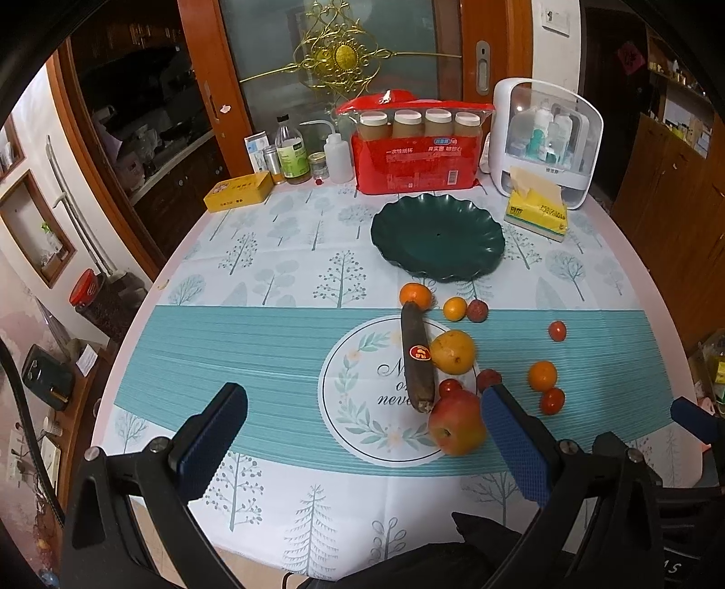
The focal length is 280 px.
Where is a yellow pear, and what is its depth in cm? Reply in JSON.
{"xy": [453, 351], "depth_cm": 30.1}
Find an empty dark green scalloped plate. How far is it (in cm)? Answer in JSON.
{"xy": [437, 236], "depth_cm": 48.6}
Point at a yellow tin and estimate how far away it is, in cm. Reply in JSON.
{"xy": [238, 190], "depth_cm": 63.0}
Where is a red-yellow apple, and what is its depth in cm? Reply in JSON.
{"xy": [456, 424], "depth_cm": 24.3}
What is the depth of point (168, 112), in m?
1.471
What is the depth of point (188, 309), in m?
0.453
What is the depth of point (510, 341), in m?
0.347
